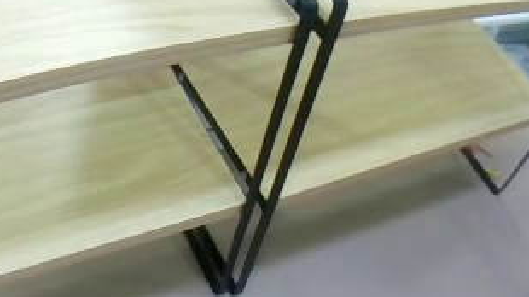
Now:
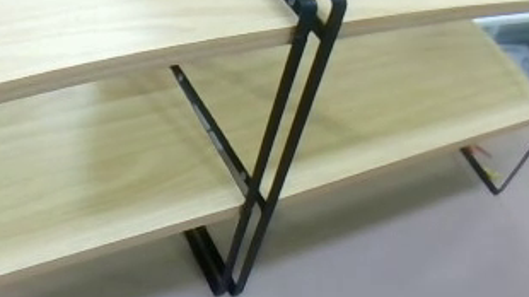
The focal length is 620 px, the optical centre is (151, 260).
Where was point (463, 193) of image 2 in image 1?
[464, 193]
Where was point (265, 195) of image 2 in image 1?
[266, 194]
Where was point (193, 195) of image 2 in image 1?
[194, 194]
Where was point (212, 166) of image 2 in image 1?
[213, 165]
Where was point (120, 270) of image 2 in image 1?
[120, 270]
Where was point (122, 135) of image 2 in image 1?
[122, 135]
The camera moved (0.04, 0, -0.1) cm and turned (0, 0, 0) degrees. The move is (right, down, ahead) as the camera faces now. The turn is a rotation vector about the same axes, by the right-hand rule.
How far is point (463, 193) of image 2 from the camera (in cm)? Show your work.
Same point in image 1: (464, 193)
Lens distortion: too large to triangulate
Estimated depth ≈ 72.1 cm
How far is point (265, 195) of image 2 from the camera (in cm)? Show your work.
Same point in image 1: (266, 194)
Lens distortion: small
With the camera's turn undone = (266, 194) rotated by (0, 0, 0) degrees = (266, 194)
Disparity in x = 266 - 265 = 1 px, too small to triangulate
Estimated depth ≈ 49.8 cm
